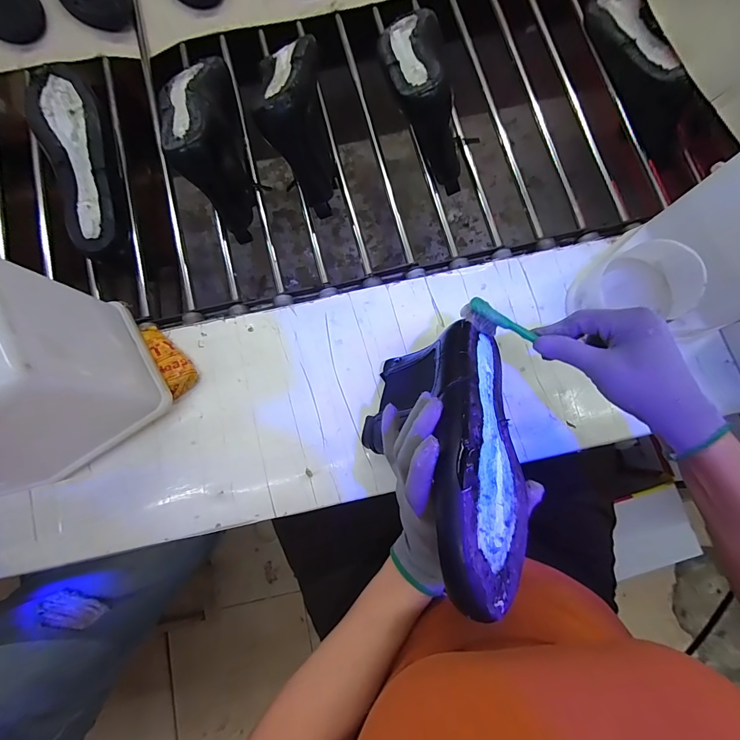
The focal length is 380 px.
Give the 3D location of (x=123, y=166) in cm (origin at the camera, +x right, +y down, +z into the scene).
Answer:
(-34.2, -28.2, 52.1)

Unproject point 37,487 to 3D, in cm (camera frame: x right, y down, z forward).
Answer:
(-35.8, 12.6, 40.6)

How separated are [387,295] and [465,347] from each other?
0.533ft

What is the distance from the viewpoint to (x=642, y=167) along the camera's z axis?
1.683 ft

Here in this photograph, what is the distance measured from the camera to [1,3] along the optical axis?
21.80 inches

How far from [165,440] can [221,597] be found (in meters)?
0.948

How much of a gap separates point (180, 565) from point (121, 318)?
16.00 inches

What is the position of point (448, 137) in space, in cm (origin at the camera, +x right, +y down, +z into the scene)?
(9.8, -29.2, 47.1)

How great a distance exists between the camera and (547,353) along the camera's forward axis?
1.089 ft

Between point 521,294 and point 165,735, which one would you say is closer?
point 521,294

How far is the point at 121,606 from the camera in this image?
508 mm

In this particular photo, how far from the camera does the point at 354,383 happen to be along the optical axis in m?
0.430

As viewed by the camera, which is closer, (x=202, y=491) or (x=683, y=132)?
(x=202, y=491)

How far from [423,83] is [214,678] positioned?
1.469 meters

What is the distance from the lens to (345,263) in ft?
2.141

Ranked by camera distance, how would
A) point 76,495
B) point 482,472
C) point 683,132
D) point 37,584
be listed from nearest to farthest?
point 482,472, point 76,495, point 683,132, point 37,584

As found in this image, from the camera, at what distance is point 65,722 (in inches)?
18.70

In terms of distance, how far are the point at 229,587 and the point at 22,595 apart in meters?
0.689

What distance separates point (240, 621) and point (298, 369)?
3.528 feet

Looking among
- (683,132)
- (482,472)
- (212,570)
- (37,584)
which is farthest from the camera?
(212,570)

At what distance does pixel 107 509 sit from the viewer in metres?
0.410

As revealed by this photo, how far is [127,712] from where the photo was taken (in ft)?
3.736
